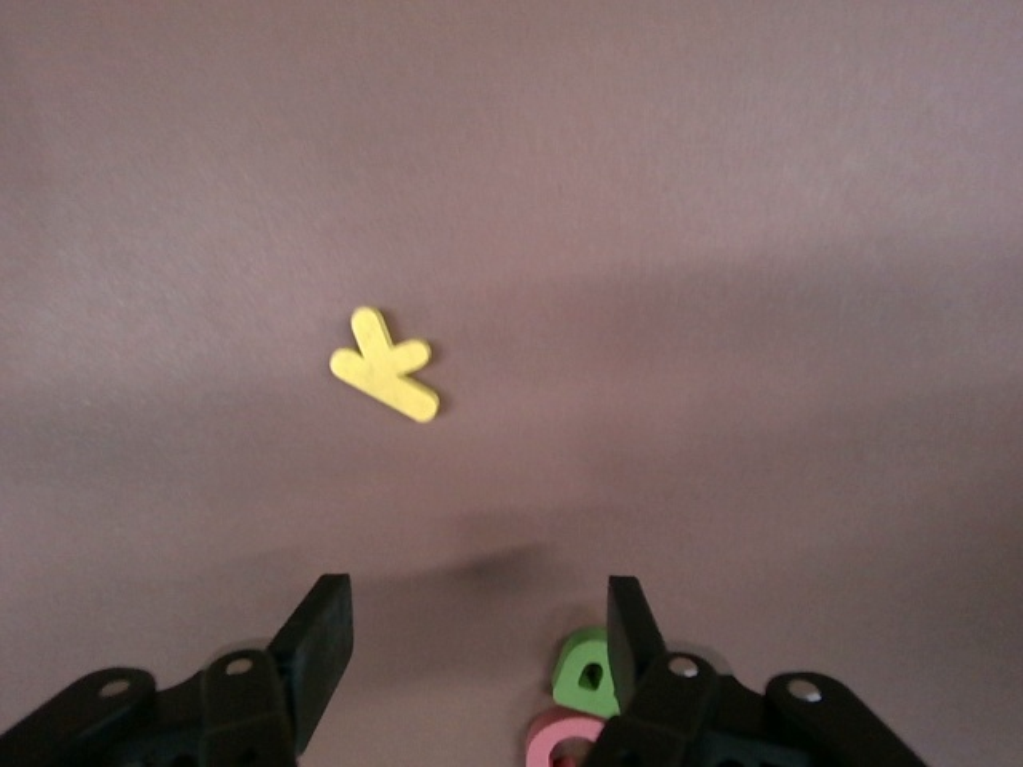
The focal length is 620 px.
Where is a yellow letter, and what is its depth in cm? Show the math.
Position in the image: (386, 365)
Edge pixels: (375, 398), (407, 341)
Span in the image = √((407 − 375)² + (398 − 341)²) = 65 px
True span ≈ 1.9 cm
Distance = focal length × true span ÷ span in the image = 620 × 1.9 ÷ 65 = 18.1 cm
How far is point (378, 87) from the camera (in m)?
0.174
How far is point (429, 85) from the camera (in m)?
0.174
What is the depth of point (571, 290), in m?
0.184
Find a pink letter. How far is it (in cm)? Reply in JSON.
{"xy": [555, 739], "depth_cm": 19.8}
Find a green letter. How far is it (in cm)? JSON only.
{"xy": [587, 673], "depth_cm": 19.9}
